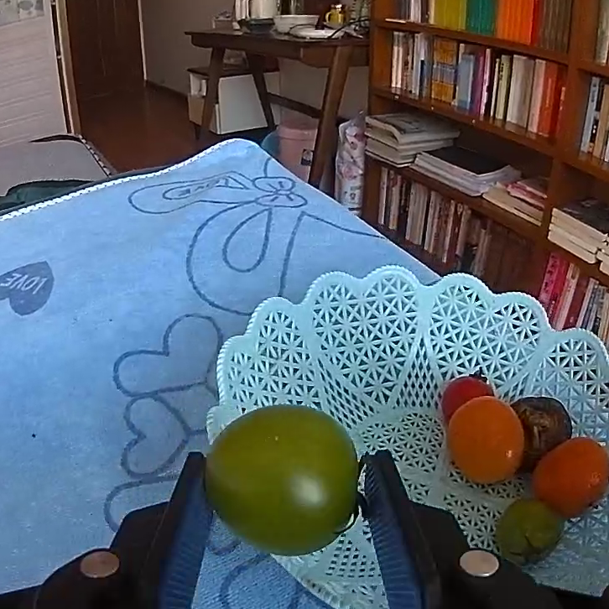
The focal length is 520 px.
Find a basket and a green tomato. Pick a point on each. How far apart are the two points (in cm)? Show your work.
Basket: at (378, 326), depth: about 28.4 cm
Green tomato: at (283, 479), depth: about 10.0 cm
Gap across the image: about 6.1 cm
Depth gap = 28.4 - 10.0 = 18.4 cm
Straight-line distance = sqrt(gap across the image^2 + depth gap^2) = sqrt(6.1^2 + 18.4^2) = 19.4 cm
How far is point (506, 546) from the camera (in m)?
0.19
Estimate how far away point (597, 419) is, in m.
0.24
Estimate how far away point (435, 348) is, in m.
0.29
